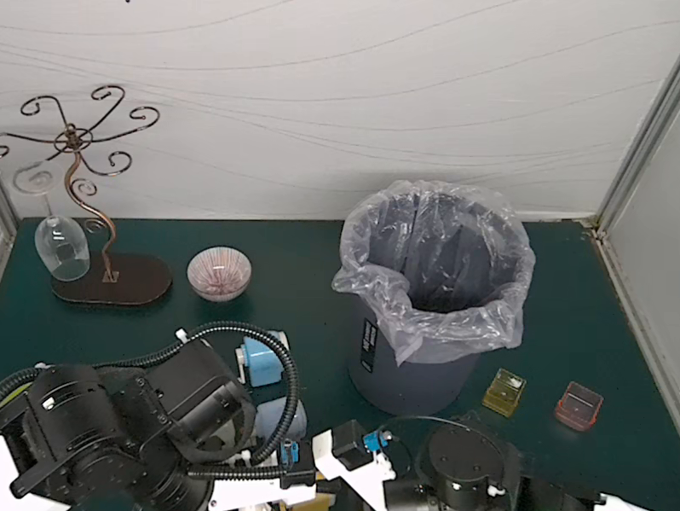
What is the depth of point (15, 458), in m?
0.40
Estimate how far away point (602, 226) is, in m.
1.25
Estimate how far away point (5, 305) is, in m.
1.12
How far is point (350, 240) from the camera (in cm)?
82.8
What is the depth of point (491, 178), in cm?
119.3
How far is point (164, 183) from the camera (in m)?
1.22
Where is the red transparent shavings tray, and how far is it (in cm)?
(579, 408), 97.5 cm
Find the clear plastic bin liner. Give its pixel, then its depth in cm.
(438, 267), 97.3 cm
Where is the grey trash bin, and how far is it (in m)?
(430, 388), 0.984 m
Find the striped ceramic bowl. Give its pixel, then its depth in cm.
(218, 273), 113.5 cm
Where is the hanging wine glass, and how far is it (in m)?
(61, 246), 0.914 m
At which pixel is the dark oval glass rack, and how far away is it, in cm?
(141, 281), 113.3 cm
